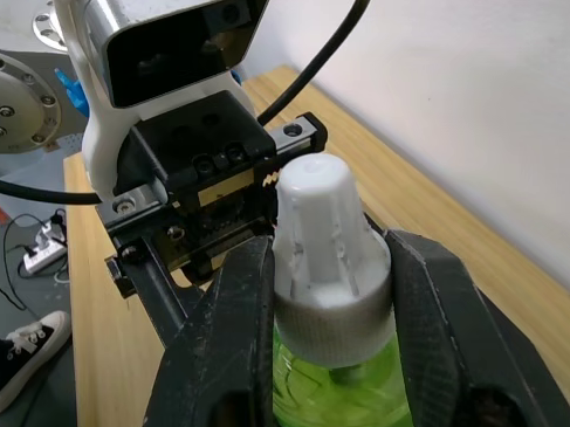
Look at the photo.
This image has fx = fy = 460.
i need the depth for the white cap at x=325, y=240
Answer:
Maybe 8.4 centimetres.
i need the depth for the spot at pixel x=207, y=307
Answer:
Maybe 7.2 centimetres.
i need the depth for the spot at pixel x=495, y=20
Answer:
Maybe 28.1 centimetres.
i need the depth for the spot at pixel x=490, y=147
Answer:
Maybe 34.4 centimetres.
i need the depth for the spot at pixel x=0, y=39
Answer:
Maybe 17.8 centimetres.
